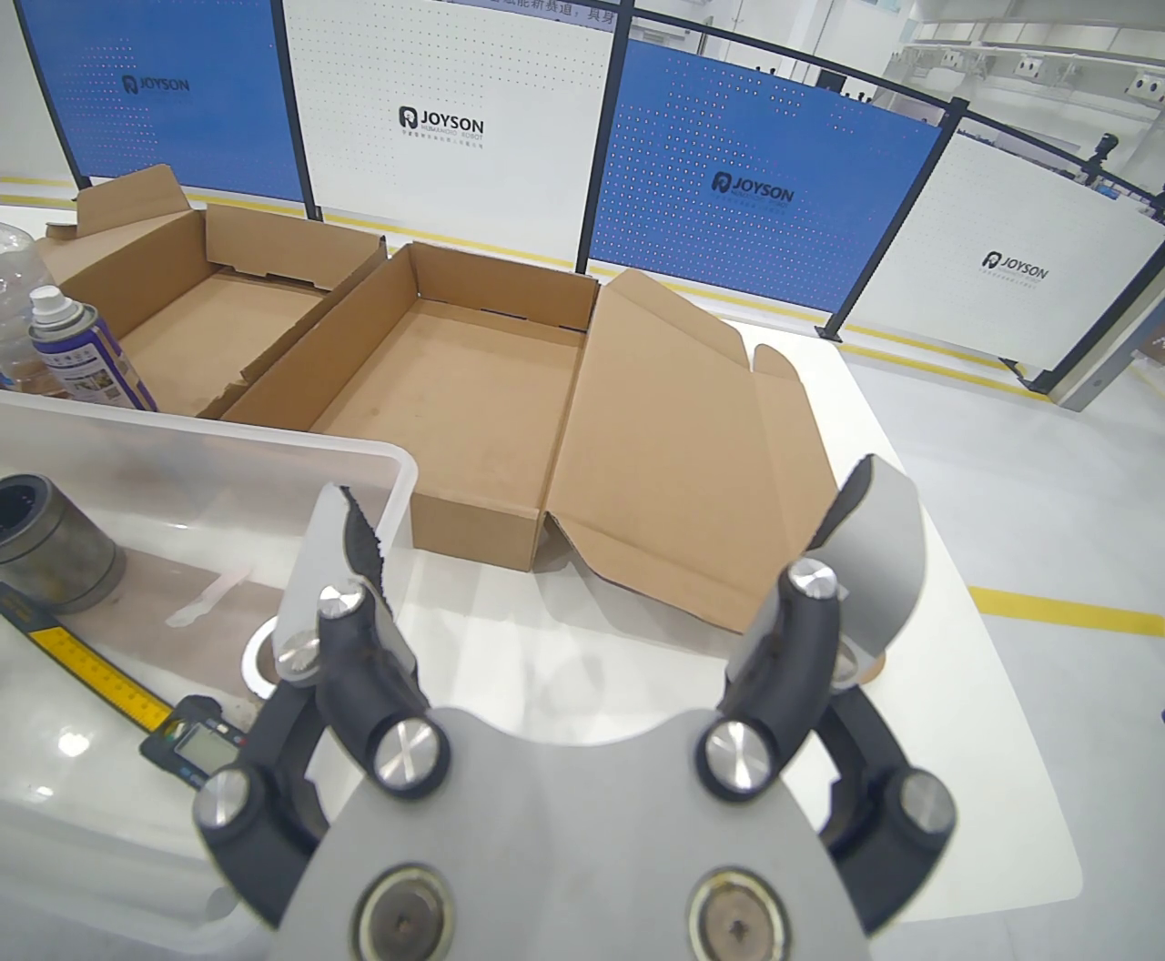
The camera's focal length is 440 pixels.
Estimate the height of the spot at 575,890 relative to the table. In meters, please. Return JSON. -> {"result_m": 0.213}
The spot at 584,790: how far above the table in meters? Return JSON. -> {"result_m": 0.211}
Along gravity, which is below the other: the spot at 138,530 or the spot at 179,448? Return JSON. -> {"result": "spot at 138,530"}
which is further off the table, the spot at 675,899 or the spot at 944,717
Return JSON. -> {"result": "spot at 675,899"}
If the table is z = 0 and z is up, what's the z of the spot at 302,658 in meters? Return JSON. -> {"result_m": 0.191}
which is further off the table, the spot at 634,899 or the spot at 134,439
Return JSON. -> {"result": "spot at 634,899"}
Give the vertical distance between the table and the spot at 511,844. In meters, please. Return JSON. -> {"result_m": 0.211}
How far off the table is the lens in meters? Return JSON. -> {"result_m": 0.277}
